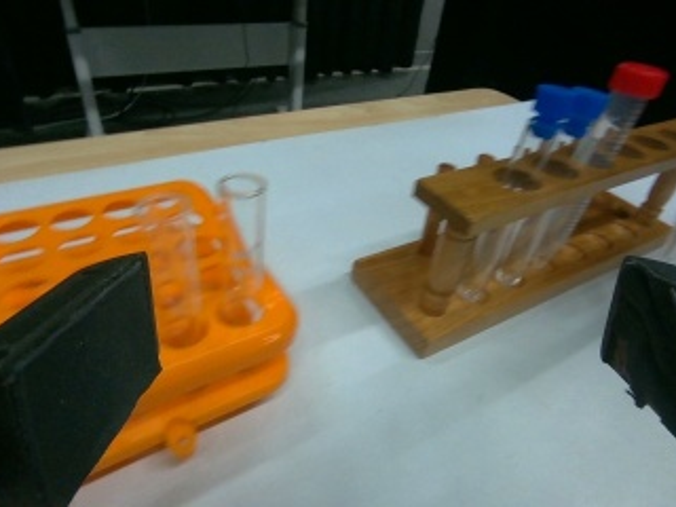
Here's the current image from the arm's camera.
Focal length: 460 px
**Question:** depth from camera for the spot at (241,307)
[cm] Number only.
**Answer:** 17.6

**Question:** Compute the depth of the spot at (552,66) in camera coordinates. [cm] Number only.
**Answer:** 114.2

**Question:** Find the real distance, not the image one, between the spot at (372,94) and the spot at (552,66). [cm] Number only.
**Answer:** 124.9

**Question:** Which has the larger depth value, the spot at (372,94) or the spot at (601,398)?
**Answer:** spot at (372,94)

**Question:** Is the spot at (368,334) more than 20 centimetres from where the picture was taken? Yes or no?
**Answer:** yes

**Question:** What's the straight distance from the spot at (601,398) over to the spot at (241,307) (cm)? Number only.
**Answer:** 18.0

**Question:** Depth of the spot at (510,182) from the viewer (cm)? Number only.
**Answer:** 20.6

